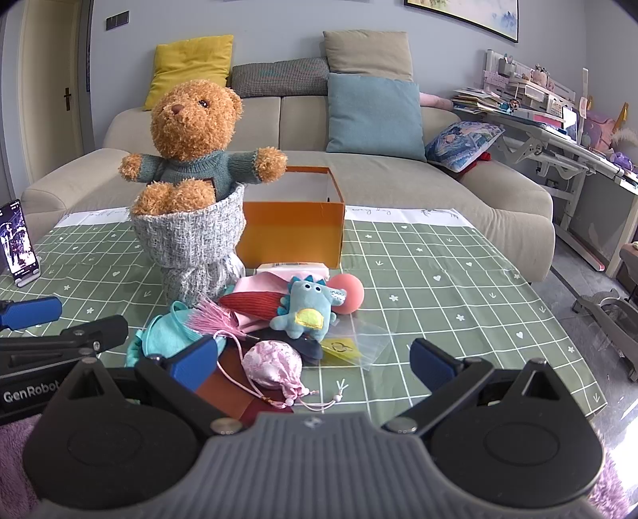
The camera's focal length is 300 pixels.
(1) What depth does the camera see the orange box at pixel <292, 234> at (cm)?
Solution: 45.0 cm
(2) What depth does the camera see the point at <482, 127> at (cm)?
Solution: 104.1 cm
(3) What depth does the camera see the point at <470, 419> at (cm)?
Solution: 5.4 cm
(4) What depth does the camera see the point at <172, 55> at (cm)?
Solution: 112.6 cm
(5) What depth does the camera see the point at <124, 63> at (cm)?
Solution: 115.0 cm
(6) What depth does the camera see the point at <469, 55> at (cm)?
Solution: 123.1 cm
